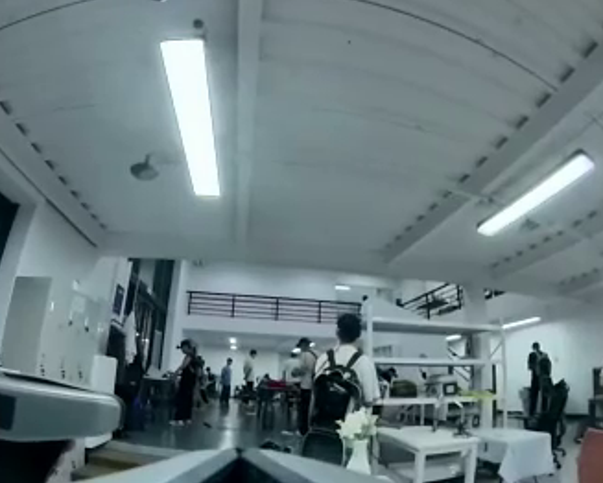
farthest of the point at (242, 356) and the point at (331, 69): The point at (242, 356).
farthest of the point at (218, 220) and the point at (327, 91): The point at (218, 220).
farthest of the point at (98, 209) and the point at (161, 341): The point at (161, 341).
depth reading for the point at (336, 209): 8.8ft.
range the point at (161, 341) to the point at (218, 220): 6.0ft.
